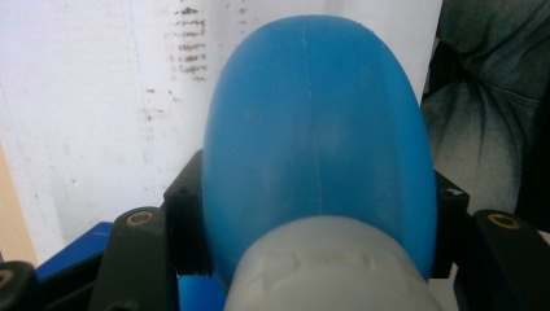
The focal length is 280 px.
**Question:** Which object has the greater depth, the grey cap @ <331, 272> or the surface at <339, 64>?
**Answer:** The surface at <339, 64> lies farther out.

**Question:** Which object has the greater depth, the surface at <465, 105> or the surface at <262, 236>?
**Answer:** The surface at <465, 105> lies farther out.

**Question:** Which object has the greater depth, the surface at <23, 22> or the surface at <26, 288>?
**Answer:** The surface at <23, 22> lies farther out.

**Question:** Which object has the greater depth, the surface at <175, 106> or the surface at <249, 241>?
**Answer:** The surface at <175, 106> lies farther out.

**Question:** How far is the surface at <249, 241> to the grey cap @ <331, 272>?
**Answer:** Just about 0.026 m.

